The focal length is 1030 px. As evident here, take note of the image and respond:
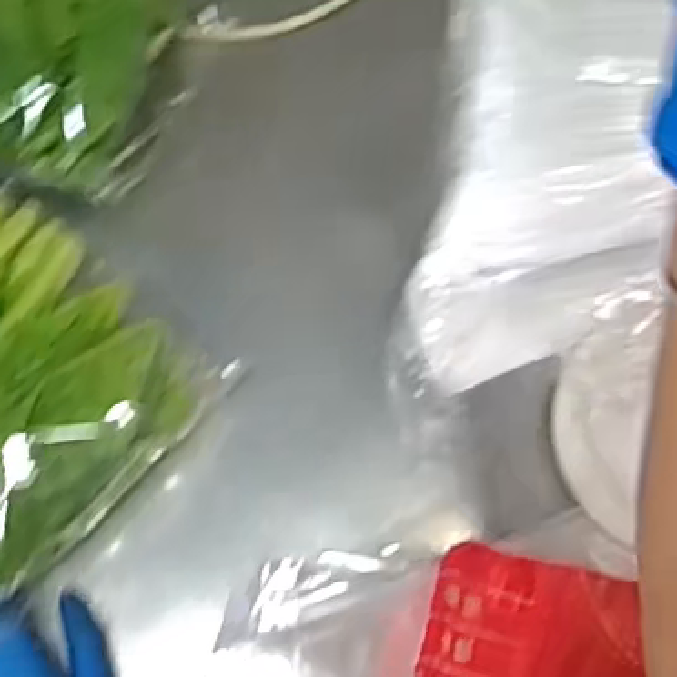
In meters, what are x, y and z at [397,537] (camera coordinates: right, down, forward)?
(0.031, 0.106, 0.542)

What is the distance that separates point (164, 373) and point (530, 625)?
0.734 feet

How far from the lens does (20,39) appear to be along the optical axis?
527 mm

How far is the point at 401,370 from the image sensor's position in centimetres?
54.9

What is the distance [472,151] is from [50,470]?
0.260 m

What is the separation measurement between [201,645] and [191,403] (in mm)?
126

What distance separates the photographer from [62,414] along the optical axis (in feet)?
1.533

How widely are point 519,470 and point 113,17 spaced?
1.026 feet

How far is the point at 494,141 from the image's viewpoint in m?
0.538

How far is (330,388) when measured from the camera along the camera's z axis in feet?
2.021

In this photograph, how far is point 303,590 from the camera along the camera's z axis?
0.531 metres

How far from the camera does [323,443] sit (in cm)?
58.8

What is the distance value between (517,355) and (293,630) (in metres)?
0.182

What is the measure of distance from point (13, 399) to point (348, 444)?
0.651 feet

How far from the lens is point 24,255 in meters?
0.545

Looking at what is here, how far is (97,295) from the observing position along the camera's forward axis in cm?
53.5

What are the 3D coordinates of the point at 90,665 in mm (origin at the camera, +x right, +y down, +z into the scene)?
(-128, 167, 507)

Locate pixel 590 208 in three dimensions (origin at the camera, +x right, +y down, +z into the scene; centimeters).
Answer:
(11.9, -5.9, 52.0)
